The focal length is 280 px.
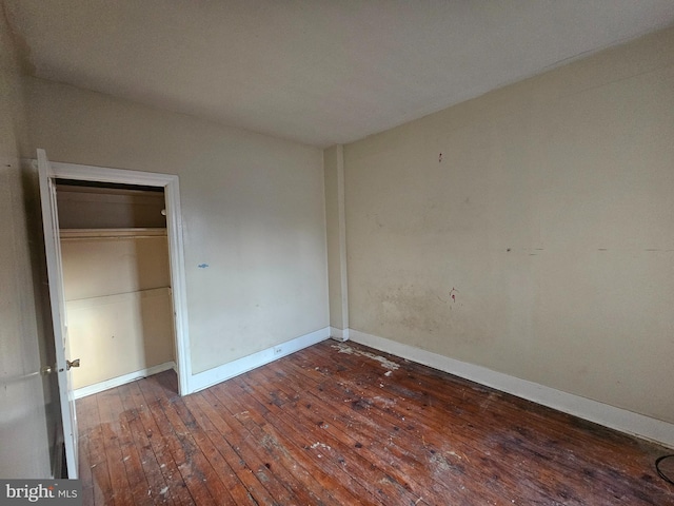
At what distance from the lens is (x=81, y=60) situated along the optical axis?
5.97 feet

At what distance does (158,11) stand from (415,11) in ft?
4.49

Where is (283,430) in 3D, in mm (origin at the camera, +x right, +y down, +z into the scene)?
(-418, 1394, 2189)

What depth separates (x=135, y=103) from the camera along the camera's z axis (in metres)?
2.40

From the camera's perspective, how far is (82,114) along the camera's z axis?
2.15 metres

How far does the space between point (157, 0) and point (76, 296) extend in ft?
8.98

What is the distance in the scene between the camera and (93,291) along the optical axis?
111 inches

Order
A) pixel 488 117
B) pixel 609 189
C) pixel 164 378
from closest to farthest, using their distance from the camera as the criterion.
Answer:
pixel 609 189 < pixel 488 117 < pixel 164 378

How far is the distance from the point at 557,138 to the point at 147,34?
290 cm

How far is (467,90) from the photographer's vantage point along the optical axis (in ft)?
8.03

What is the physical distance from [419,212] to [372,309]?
141 cm

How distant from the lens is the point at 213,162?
2861 mm

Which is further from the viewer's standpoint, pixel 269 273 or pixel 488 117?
pixel 269 273

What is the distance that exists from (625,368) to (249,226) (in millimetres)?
3480

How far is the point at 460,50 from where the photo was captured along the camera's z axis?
74.1 inches

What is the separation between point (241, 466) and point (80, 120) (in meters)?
2.80

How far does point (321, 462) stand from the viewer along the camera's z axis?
187 centimetres

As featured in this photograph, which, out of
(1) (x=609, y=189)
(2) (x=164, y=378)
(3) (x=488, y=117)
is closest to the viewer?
(1) (x=609, y=189)

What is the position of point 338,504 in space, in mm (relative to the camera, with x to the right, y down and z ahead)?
(9, 1410, 1565)

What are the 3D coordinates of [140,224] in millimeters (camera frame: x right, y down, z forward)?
(-2403, -354, 3410)

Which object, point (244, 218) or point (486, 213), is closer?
point (486, 213)

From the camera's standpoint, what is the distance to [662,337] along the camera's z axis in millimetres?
1879

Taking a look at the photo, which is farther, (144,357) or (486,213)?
(144,357)
